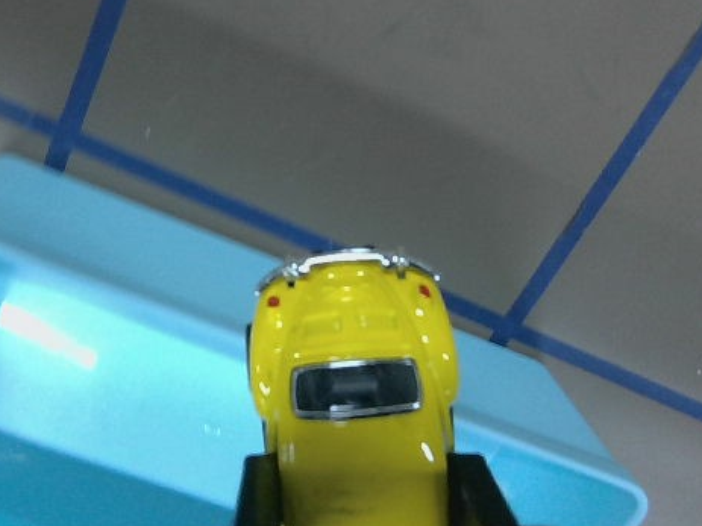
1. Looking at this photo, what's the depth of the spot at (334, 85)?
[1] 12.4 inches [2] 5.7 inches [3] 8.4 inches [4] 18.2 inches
[1]
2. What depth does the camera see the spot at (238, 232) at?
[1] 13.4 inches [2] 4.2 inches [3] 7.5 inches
[1]
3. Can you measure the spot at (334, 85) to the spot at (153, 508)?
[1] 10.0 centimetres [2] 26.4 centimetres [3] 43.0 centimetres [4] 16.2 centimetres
[2]
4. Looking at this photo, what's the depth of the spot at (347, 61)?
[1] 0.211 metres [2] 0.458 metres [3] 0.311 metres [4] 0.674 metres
[3]
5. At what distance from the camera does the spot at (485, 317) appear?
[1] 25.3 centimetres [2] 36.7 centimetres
[2]
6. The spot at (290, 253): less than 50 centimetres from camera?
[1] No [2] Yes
[2]
